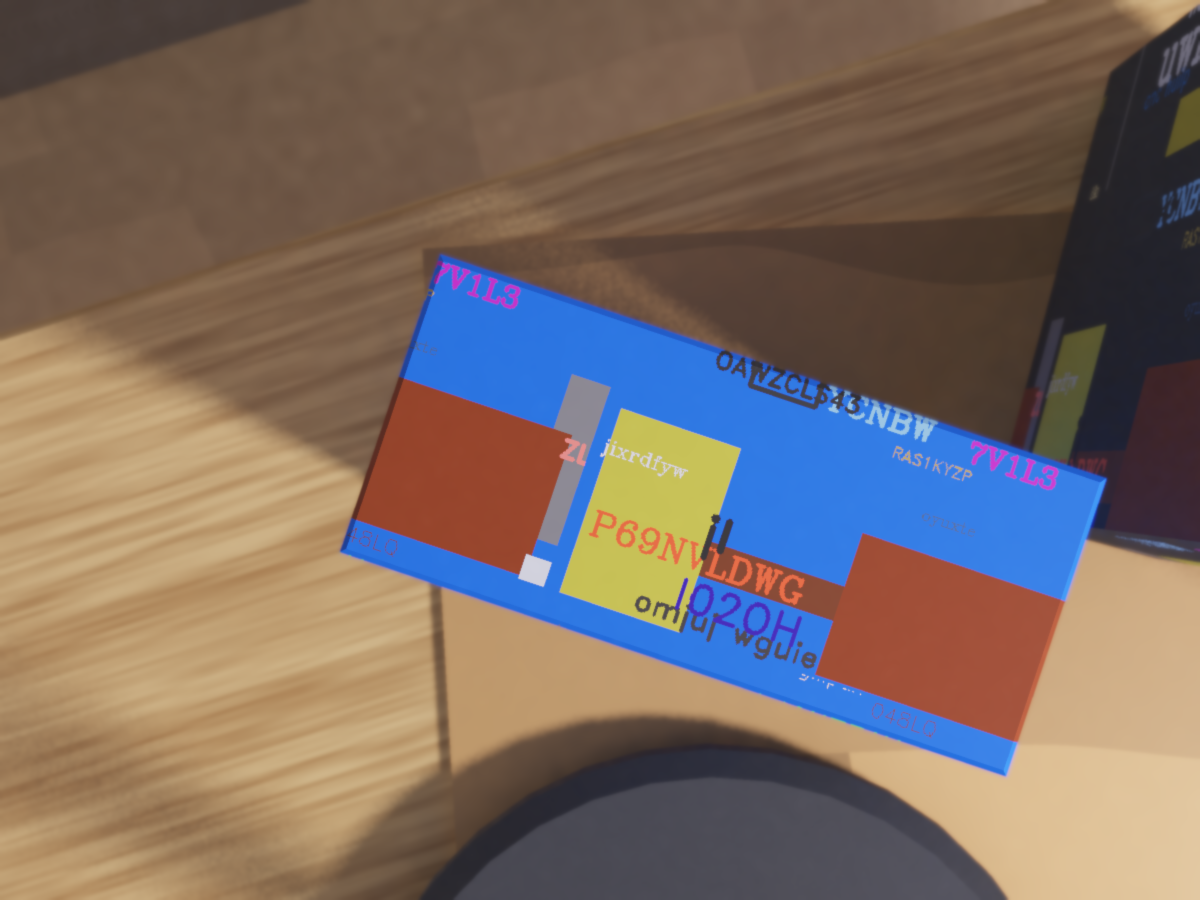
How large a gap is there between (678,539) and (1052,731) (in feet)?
0.623

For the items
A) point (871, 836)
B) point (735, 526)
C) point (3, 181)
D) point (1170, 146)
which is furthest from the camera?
point (3, 181)

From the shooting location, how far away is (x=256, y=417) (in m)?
0.406

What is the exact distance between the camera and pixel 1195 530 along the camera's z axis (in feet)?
0.872

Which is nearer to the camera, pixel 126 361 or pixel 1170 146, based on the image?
pixel 1170 146

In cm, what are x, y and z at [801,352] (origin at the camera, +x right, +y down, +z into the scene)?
(4.3, -2.1, 40.4)

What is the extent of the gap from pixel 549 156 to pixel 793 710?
2.963 ft

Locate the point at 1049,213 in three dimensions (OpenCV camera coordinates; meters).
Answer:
(0.096, -0.051, 0.404)

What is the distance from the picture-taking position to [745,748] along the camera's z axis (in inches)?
15.54

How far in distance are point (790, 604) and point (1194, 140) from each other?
0.436 feet

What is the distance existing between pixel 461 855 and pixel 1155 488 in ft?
0.558

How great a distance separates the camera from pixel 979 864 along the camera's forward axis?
15.35 inches

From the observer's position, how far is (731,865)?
1.263ft

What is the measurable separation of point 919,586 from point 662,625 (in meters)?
0.033

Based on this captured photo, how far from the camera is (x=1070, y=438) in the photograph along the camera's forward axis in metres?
0.352

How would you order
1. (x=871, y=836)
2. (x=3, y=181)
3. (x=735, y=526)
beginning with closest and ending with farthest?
(x=735, y=526) < (x=871, y=836) < (x=3, y=181)

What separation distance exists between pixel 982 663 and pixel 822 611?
2.2 cm

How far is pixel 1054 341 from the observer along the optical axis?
0.387 metres

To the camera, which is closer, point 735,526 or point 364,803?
point 735,526

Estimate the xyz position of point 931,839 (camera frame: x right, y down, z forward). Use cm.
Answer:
(6.8, 8.0, 38.7)

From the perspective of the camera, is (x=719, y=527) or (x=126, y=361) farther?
(x=126, y=361)

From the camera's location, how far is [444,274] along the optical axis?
0.792 ft

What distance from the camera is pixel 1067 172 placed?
407mm
